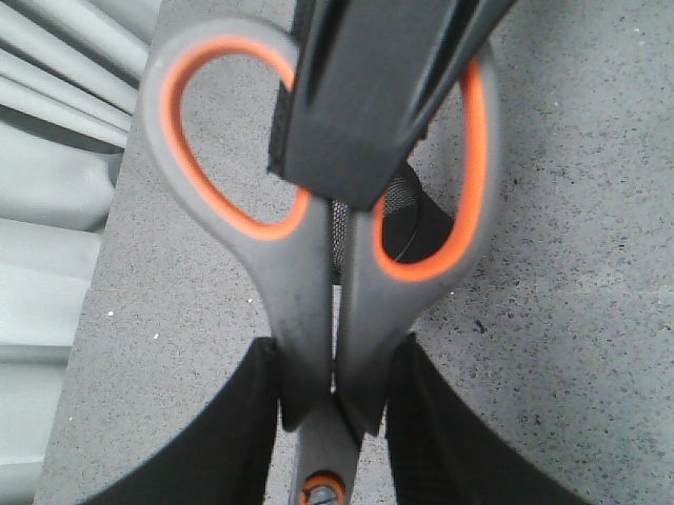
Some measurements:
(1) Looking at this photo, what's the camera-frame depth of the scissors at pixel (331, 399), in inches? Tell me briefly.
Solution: Looks like 4.3 inches.
